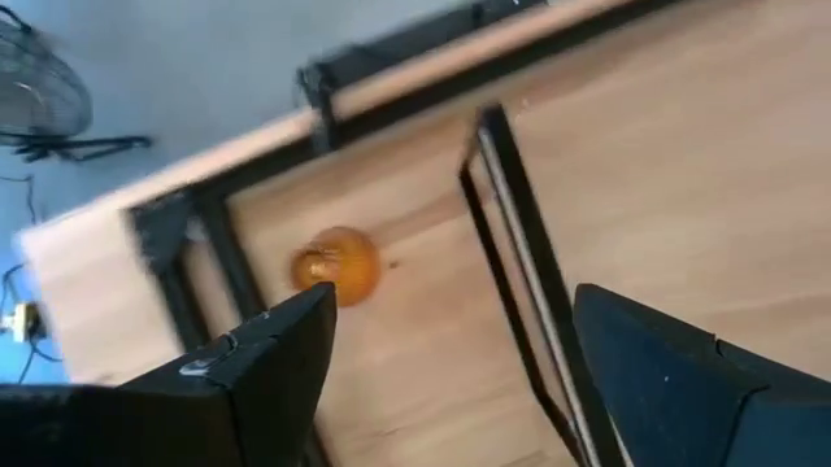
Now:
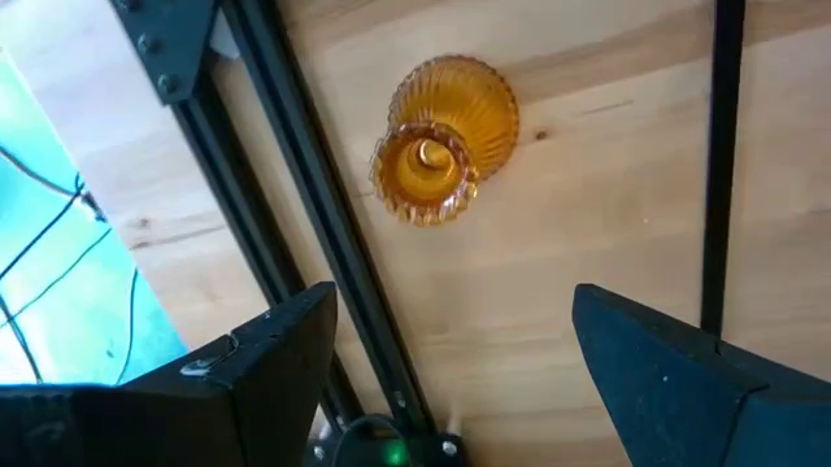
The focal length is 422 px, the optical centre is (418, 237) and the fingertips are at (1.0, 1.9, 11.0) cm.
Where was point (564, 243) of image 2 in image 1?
[424, 333]
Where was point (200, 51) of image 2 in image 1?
[179, 239]
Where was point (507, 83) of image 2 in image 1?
[368, 239]
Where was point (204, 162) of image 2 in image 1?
[169, 313]
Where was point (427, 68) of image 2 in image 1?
[320, 234]
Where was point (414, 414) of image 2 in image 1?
out of view
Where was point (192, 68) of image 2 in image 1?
[171, 250]
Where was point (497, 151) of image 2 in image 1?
[365, 272]
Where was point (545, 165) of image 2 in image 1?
[399, 282]
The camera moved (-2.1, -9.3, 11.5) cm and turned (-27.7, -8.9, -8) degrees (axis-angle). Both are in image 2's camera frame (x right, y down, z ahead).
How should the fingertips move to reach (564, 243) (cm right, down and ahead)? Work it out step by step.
Match in image 1: (424, 333)
Lens distortion: small
With the camera's turn undone = (424, 333) rotated by (27.7, 8.9, 8) degrees = (493, 130)
Disparity in y = 130 - 243 = -113 px
Pixels from centre = 130 - 237 = -107 px
Depth = (focal length × move down - pixels from centre × move ahead) / disparity = (422 × (-9.3) - (-107) × 11.5) / (-113) = (-3924.6 - (-1230.5)) / (-113) = -2694.1 / (-113) = 23.8 cm
Right of the camera = (x - centre x) × depth / focal length = (564 - 418) × 23.8 / 422 = 8.2 cm
Down from the camera = (y - centre y) × depth / focal length = (243 - 237) × 23.8 / 422 = 0.3 cm
From the fingertips = (right, down, depth) - fingertips = (8.2, 0.3, 23.8) - (1.0, 1.9, 11.0) = (7.2, -1.6, 12.8) cm
Between the fingers? no
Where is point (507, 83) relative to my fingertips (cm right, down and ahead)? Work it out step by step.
Match in image 1: (368, 239)
Lens distortion: small
With the camera's turn undone = (368, 239) rotated by (27.7, 8.9, 8) degrees = (449, 16)
Disparity in y = 16 - 83 = -67 px
Pixels from centre = 16 - 237 = -221 px
Depth = (focal length × move down - pixels from centre × move ahead) / disparity = (422 × (-9.3) - (-221) × 11.5) / (-67) = (-3924.6 - (-2541.5)) / (-67) = -1383.1 / (-67) = 20.6 cm
Right of the camera = (x - centre x) × depth / focal length = (507 - 418) × 20.6 / 422 = 4.3 cm
Down from the camera = (y - centre y) × depth / focal length = (83 - 237) × 20.6 / 422 = -7.5 cm
From the fingertips = (right, down, depth) - fingertips = (4.3, -7.5, 20.6) - (1.0, 1.9, 11.0) = (3.3, -9.4, 9.6) cm
Between the fingers? no
